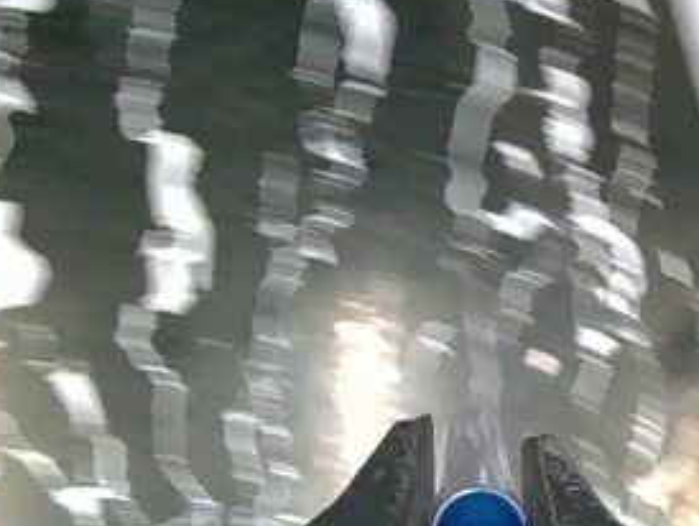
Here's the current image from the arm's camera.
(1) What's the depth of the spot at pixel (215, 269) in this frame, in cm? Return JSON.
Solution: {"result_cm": 31.0}
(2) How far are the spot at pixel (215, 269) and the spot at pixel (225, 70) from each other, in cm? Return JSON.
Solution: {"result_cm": 5.9}
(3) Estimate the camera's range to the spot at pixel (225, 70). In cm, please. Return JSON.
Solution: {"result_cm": 30.9}
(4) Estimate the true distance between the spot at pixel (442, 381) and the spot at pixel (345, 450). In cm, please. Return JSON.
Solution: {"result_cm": 3.8}
